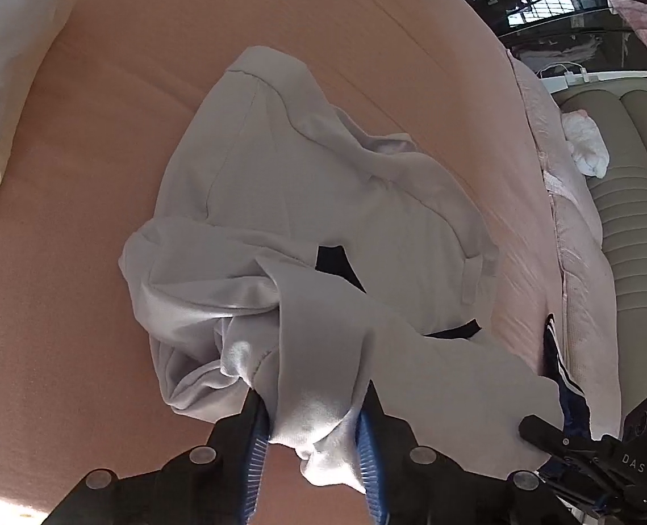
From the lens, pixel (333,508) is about 20.8 cm away.
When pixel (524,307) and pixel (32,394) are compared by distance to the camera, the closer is pixel (32,394).
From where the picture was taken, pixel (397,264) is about 27.5 cm away.
